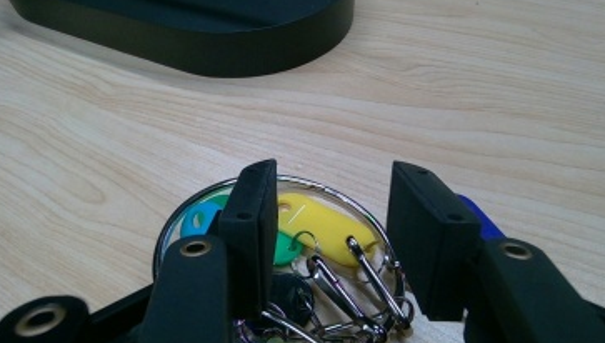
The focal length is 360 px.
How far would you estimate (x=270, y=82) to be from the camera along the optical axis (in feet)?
0.710

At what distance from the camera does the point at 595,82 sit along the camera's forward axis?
20.7cm

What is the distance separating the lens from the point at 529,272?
0.203 ft

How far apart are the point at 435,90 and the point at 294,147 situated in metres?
0.090

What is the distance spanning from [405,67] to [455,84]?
0.031 m

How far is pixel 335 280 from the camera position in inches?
4.93

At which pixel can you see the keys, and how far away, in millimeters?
[319, 228], 143 millimeters

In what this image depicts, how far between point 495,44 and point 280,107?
148 millimetres

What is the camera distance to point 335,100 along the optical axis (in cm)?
20.3

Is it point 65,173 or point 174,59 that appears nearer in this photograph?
point 65,173

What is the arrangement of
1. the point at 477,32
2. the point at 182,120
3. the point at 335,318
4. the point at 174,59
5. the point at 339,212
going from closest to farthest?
1. the point at 335,318
2. the point at 339,212
3. the point at 182,120
4. the point at 174,59
5. the point at 477,32

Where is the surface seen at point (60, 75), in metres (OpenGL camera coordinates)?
(-0.153, 0.061, -0.229)

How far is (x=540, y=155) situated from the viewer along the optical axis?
0.173 metres

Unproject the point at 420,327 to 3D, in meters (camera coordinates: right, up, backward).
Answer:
(0.042, -0.055, -0.126)

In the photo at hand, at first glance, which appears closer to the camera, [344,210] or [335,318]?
[335,318]

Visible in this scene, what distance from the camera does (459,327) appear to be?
0.125 m

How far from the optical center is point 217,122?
0.642ft

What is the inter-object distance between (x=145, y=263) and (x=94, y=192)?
5.0 cm
